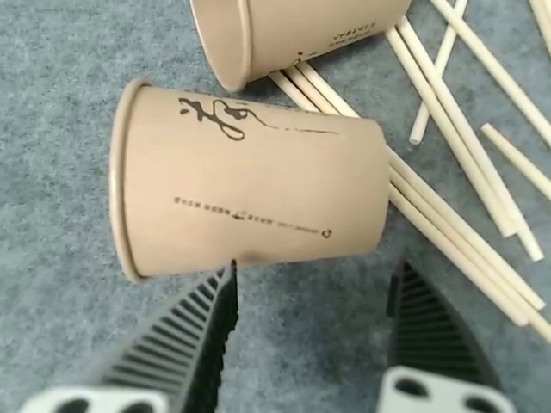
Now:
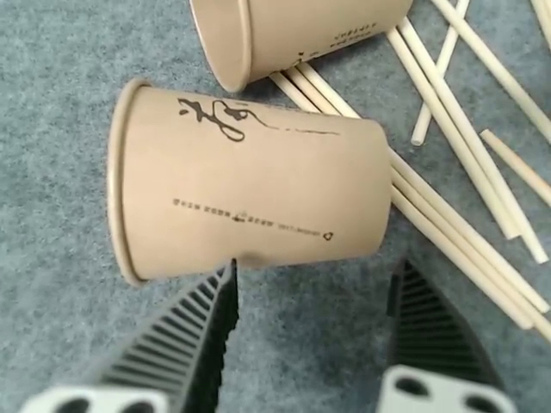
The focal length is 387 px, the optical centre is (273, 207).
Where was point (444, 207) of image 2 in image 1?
[442, 206]
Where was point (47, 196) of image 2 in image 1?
[48, 194]
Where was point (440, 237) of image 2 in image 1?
[437, 235]
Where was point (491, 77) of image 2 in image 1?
[488, 76]
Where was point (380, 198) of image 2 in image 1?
[378, 196]
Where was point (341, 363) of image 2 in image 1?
[339, 359]
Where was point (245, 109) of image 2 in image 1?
[245, 109]
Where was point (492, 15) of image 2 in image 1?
[491, 15]
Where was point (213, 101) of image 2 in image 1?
[213, 100]
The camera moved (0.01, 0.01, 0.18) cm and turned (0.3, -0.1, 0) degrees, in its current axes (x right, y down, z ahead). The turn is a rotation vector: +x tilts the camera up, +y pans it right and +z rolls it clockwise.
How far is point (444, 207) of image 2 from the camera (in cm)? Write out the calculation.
Match in image 1: (442, 206)
Lens distortion: small
Without the rotation = (442, 206) rotated by (-0.3, 0.1, 0) degrees = (443, 208)
Disparity in x = 443 - 444 = -1 px, too small to triangulate
Estimated depth ≈ 17.3 cm
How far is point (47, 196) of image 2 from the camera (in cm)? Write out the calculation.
Match in image 1: (48, 194)
Lens distortion: small
Without the rotation = (48, 194) rotated by (-0.3, 0.1, 0) degrees = (49, 196)
Disparity in x = 49 - 47 = 2 px, too small to triangulate
Estimated depth ≈ 18.8 cm
